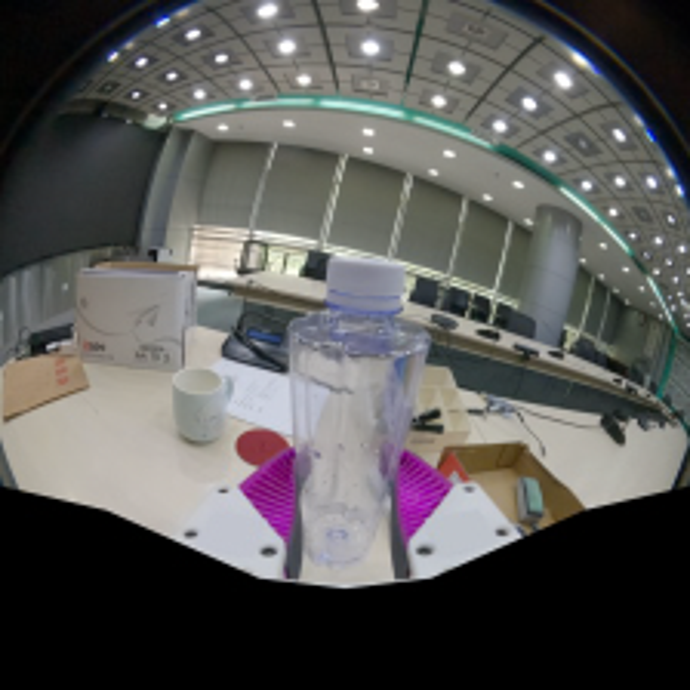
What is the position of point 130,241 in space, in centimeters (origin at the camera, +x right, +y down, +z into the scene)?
(-345.2, -162.8, 297.7)

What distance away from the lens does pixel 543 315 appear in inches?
134.63

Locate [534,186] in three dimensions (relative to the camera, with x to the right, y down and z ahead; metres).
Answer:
(2.792, -2.338, 2.685)

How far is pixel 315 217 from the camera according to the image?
464.1 centimetres

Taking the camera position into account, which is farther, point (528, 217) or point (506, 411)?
point (528, 217)

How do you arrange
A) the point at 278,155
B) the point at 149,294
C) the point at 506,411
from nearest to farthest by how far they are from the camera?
the point at 149,294 → the point at 506,411 → the point at 278,155

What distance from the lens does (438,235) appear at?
16.339 feet

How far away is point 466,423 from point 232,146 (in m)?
5.862

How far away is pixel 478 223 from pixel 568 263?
241.5cm

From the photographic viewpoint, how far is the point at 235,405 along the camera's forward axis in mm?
486

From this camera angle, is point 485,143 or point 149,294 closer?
point 149,294

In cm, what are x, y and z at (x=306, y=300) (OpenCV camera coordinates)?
(-27.0, -29.0, 177.8)

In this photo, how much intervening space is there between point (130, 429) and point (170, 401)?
0.116m

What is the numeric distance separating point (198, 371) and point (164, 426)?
121 mm

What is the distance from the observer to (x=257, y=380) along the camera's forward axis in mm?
597

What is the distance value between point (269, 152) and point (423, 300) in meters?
4.222

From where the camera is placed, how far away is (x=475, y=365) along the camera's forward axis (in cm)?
218.4

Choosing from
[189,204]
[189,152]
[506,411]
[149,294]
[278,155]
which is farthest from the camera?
[278,155]

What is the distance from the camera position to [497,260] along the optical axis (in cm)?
521.5

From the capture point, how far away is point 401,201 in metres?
4.689

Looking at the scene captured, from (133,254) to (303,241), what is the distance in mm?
3133

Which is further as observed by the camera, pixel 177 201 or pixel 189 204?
pixel 189 204

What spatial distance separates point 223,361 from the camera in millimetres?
633
